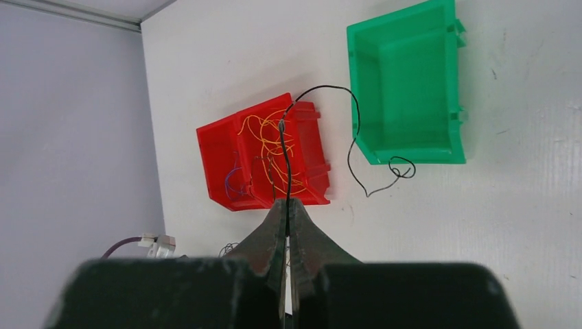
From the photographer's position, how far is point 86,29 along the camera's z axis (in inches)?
29.84

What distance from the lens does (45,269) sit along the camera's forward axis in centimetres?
70.3

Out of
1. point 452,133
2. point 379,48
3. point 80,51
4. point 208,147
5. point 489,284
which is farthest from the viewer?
point 80,51

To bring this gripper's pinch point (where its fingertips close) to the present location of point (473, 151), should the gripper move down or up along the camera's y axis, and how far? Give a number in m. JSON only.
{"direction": "up", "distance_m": 0.034}

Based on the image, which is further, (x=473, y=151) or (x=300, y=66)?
(x=300, y=66)

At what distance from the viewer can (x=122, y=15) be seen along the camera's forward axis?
78.1 centimetres

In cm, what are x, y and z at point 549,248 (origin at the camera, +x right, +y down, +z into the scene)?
(29.8, 9.6, 33.2)

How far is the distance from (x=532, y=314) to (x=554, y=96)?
258mm

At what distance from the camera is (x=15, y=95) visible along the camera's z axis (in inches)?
25.98

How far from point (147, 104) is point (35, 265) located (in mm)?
494

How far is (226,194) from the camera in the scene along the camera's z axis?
1.980 feet

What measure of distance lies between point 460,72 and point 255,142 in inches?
12.69

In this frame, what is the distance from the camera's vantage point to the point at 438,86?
0.38 m

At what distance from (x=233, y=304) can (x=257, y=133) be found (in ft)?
1.62

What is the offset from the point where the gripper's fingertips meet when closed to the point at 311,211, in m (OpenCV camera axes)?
(0.040, 0.067, 0.384)

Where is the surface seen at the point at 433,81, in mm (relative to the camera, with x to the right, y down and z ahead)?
(188, -108, 382)

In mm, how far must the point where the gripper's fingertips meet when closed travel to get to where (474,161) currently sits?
320

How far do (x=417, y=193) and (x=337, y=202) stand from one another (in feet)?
0.43

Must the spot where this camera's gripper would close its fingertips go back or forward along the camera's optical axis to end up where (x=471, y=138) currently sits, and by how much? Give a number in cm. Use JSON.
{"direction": "forward", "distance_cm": 21.5}

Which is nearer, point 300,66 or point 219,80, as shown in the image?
point 300,66

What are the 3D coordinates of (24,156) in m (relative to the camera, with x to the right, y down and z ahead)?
(-0.609, -0.018, 0.672)

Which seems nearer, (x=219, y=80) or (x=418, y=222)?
(x=418, y=222)

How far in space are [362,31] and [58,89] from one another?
0.75 metres

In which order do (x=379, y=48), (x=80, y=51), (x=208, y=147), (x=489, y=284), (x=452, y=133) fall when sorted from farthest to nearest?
(x=80, y=51), (x=208, y=147), (x=379, y=48), (x=452, y=133), (x=489, y=284)

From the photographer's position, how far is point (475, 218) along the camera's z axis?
37.4 centimetres

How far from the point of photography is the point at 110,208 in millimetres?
809

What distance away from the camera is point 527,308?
1.158 feet
